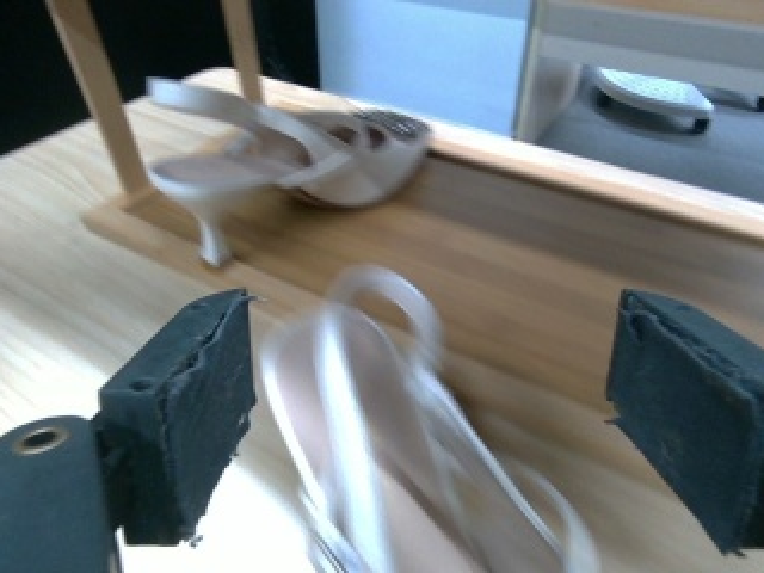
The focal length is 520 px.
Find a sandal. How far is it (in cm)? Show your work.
Position in the image: (342, 158)
Endpoints: (150, 166), (382, 200)
Apparent size = √((382 - 150)² + (200 - 166)²) = 234 px
Actual size ≈ 15.2 cm
Distance = focal length × actual size / apparent size = 520 × 15.2 / 234 = 33.8 cm
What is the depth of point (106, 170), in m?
0.428
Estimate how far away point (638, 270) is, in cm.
32.1
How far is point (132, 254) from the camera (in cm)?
34.6
